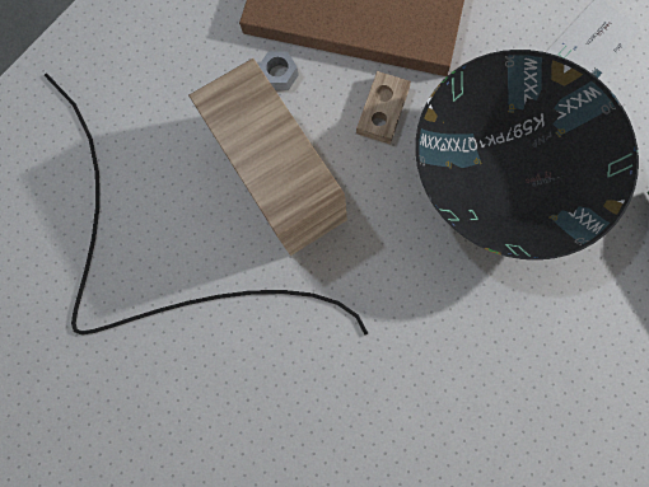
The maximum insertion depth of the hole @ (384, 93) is 0.7 centimetres.
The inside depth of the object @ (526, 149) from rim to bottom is 6.4 centimetres.
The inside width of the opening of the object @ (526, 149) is 17.8 centimetres.
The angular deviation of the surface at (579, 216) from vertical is 38°.
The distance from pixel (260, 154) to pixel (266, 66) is 13.5 centimetres.
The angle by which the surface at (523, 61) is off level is 61°.
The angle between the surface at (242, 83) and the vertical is 90°.
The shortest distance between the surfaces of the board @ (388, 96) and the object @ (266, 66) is 7.2 centimetres.
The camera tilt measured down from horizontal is 79°.
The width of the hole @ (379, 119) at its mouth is 1.4 centimetres.
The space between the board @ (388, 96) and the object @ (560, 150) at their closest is 4.6 centimetres.
